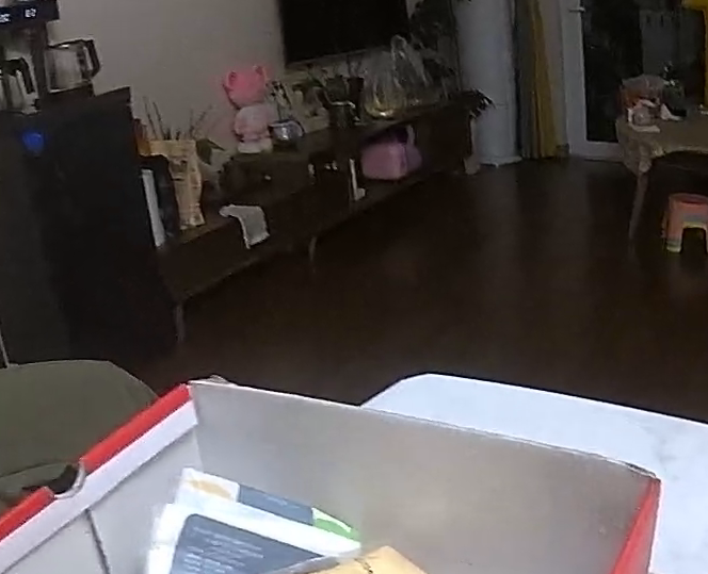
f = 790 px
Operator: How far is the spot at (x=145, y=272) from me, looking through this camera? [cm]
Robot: 245.2 cm
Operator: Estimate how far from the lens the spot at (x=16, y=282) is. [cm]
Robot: 224.5 cm
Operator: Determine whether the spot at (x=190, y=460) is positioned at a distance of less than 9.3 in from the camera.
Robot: No
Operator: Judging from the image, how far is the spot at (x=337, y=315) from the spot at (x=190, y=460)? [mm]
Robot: 2283 mm
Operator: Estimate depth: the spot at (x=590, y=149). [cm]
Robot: 477.4 cm
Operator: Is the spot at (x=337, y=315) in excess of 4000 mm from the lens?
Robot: No
